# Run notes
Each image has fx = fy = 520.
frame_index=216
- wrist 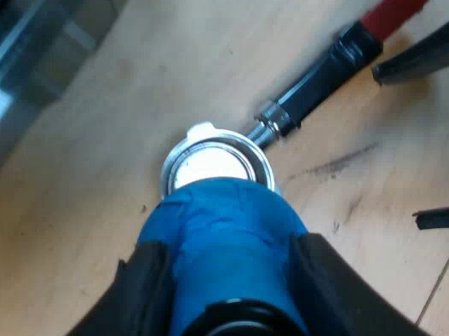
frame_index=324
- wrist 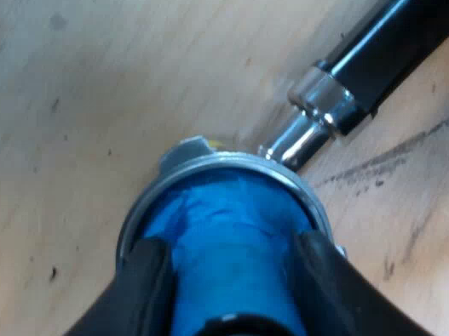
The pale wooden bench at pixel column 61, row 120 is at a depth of 15 centimeters.
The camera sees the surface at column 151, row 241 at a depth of 12 centimeters.
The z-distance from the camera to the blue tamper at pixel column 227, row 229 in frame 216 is 13 centimeters.
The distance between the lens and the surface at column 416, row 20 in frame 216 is 34 centimeters.
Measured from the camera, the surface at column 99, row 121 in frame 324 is 16 centimeters away.
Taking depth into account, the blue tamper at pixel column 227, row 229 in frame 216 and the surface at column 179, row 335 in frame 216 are 4 centimeters apart.
